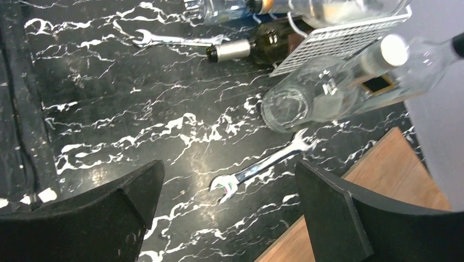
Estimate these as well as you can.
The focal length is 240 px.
Which side of the fingers is the bottle at (314, 96) on, and how far over?
Should be 116 mm to the right.
how far till the fingertips are even with the bottle at (314, 96)
Still 163 mm.
How far is the fingertip position from the wrench at (226, 181)?
About 260 mm straight-line.
